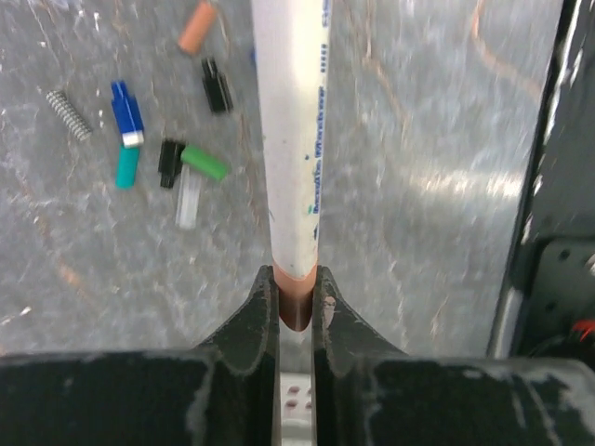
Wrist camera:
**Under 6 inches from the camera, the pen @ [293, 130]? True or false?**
True

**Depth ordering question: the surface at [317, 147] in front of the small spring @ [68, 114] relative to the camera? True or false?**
True

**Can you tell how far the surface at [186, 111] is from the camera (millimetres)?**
272

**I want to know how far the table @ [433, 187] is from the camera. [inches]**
10.7

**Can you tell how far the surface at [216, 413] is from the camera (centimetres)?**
3.4

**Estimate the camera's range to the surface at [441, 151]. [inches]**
10.4

